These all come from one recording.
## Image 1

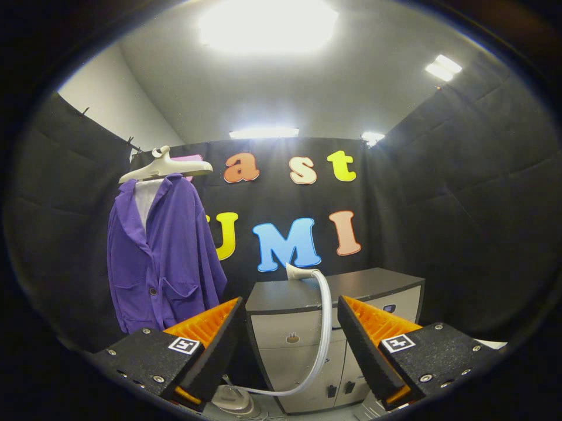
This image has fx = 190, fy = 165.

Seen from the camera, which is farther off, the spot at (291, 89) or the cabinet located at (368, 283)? The spot at (291, 89).
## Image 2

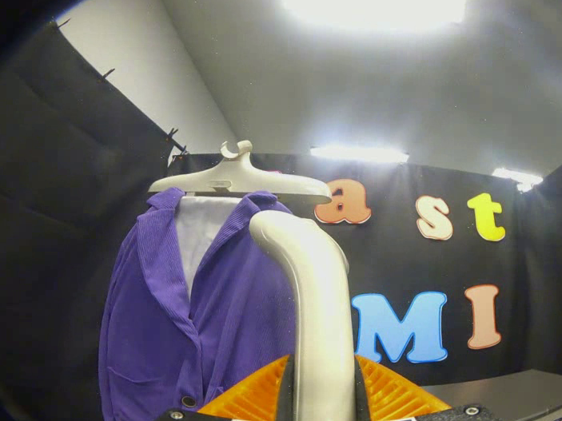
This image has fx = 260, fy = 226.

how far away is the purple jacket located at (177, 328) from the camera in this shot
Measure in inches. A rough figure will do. 12 in.
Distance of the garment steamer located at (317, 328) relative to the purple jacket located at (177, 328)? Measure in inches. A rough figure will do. 11 in.
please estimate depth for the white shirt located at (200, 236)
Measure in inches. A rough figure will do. 17 in.
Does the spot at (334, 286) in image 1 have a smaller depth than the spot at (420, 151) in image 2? Yes.
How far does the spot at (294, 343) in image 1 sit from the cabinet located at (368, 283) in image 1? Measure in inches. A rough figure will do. 12 in.
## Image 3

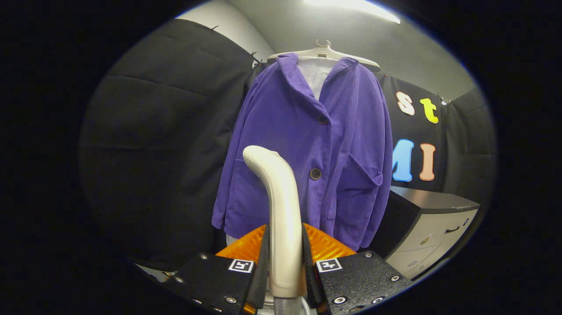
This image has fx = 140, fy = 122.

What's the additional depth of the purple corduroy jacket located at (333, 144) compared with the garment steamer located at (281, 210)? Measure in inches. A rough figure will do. 5 in.
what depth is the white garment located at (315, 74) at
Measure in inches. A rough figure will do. 12 in.
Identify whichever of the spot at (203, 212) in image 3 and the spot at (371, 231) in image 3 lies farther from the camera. The spot at (203, 212) in image 3.
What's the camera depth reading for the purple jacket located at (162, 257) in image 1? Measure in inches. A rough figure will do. 17 in.
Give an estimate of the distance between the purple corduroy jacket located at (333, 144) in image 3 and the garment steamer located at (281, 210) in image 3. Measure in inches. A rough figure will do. 7 in.
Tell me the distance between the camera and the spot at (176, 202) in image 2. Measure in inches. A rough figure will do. 18 in.
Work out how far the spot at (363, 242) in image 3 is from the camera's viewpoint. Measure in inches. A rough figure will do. 10 in.
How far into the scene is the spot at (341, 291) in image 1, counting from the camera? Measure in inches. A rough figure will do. 19 in.
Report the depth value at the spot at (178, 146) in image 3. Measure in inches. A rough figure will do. 24 in.
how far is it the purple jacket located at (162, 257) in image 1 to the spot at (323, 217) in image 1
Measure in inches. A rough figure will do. 34 in.
